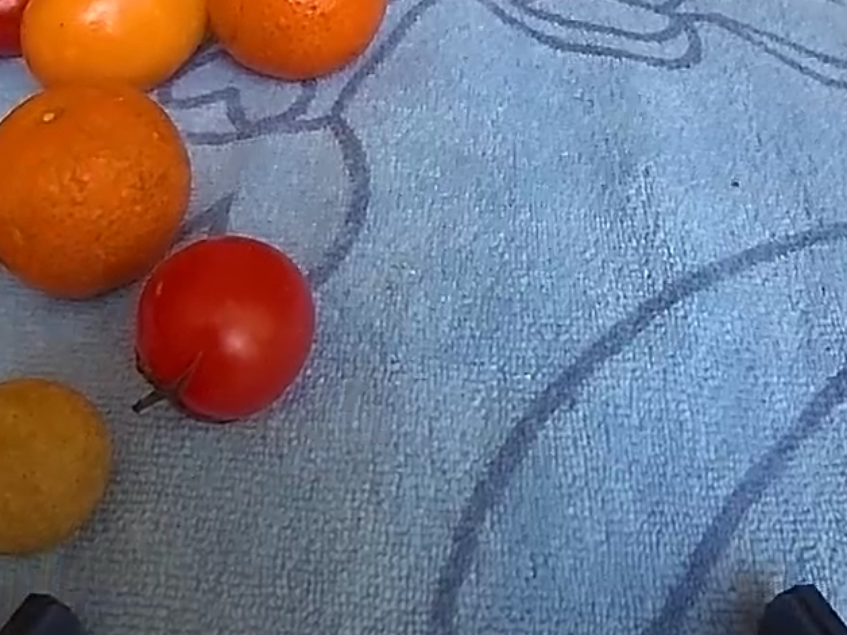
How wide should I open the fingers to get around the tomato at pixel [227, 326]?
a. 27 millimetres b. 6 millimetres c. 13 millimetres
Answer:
a.
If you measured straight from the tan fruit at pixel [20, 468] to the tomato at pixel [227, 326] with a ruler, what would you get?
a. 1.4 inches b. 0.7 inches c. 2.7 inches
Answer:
a.
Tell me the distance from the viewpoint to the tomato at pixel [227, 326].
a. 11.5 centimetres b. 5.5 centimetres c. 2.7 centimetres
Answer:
a.
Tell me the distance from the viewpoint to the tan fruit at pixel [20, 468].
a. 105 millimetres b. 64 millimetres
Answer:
a.
